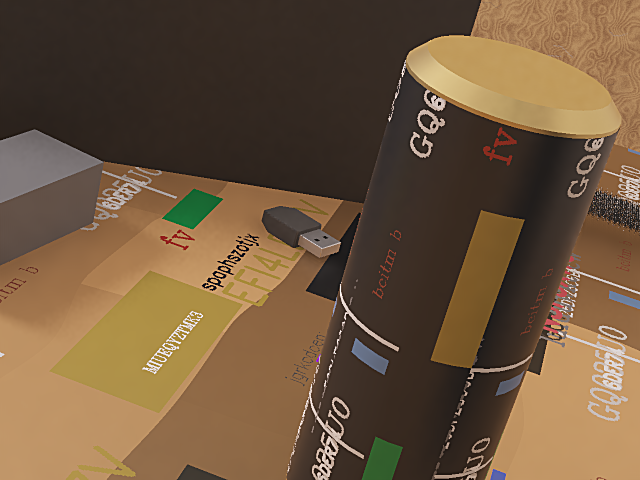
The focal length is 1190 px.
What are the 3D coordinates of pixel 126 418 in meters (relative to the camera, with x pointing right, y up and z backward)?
(-0.057, -0.052, -0.349)

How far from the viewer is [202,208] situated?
0.484 metres

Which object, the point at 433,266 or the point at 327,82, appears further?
the point at 327,82

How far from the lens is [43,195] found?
0.413 metres

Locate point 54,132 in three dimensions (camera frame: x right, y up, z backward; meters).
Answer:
(-0.109, 0.044, -0.491)

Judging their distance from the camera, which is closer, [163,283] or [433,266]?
[433,266]

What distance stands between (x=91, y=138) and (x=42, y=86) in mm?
30

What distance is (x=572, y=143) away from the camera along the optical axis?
0.265 meters

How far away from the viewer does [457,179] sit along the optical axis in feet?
0.882

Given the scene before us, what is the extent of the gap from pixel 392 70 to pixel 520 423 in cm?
17.0

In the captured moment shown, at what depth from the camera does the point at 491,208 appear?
0.269 meters

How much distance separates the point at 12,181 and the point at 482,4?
65.1 centimetres

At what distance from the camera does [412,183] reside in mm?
276

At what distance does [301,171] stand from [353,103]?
3.8cm

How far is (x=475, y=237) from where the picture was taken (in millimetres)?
273

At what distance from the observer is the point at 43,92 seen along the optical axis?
18.98 inches

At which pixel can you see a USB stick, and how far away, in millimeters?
(299, 231), 469 millimeters

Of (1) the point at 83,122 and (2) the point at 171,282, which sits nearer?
(2) the point at 171,282
